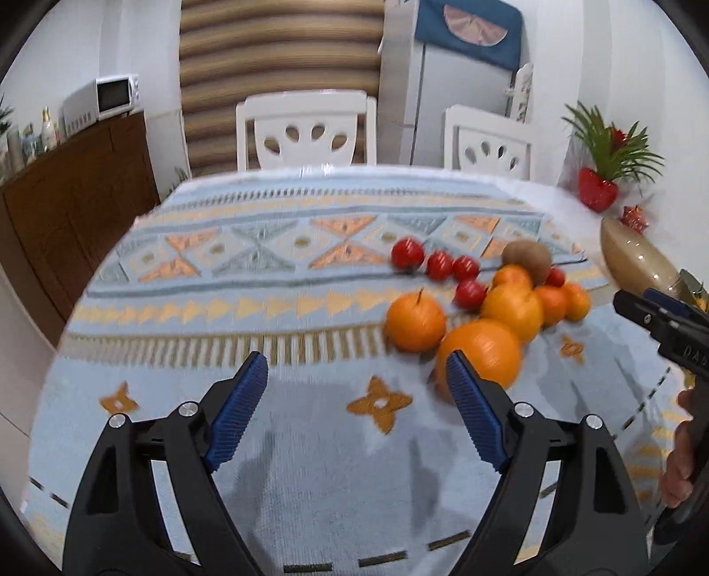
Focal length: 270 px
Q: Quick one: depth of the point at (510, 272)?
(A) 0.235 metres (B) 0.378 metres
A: (A)
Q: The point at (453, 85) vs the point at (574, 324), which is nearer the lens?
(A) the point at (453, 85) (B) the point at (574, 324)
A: (B)
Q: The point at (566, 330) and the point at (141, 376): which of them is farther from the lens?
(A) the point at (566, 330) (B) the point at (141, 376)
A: (A)
